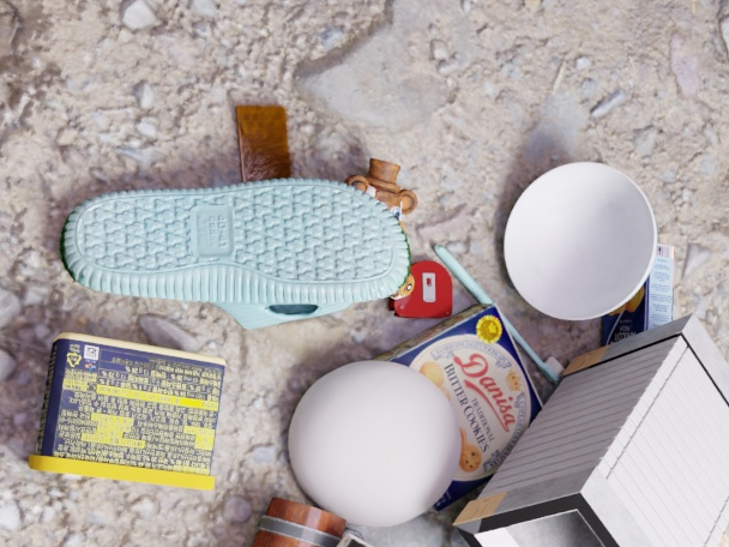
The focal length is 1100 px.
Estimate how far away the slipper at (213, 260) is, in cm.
89.4
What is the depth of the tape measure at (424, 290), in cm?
99.8
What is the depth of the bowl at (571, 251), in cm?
103.1
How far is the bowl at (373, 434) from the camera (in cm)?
93.5
